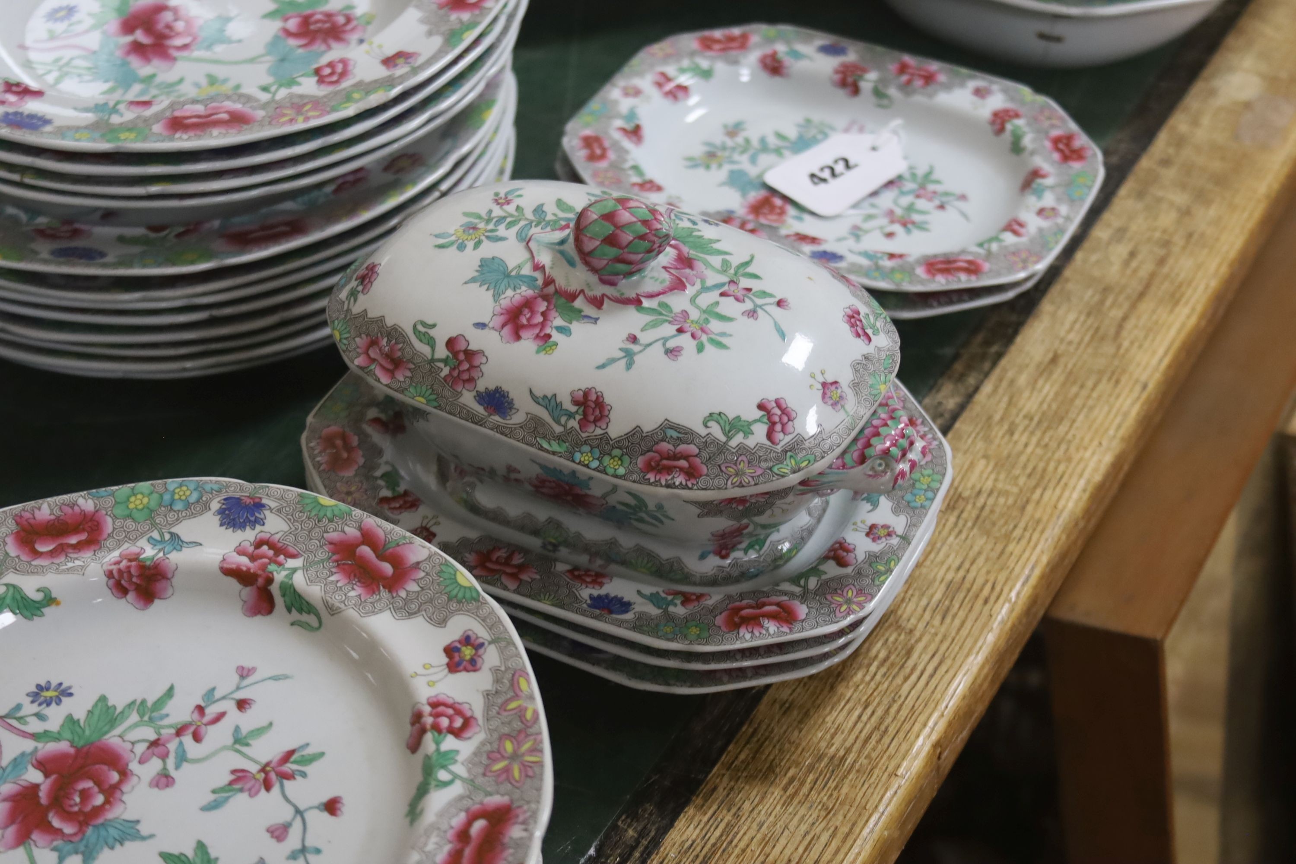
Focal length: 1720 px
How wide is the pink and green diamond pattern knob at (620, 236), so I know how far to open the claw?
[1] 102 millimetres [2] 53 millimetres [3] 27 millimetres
[3] 27 millimetres
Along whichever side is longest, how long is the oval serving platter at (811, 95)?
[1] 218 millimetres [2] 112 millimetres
[1] 218 millimetres
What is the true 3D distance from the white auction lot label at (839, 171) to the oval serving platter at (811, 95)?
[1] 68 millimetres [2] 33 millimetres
[1] 68 millimetres
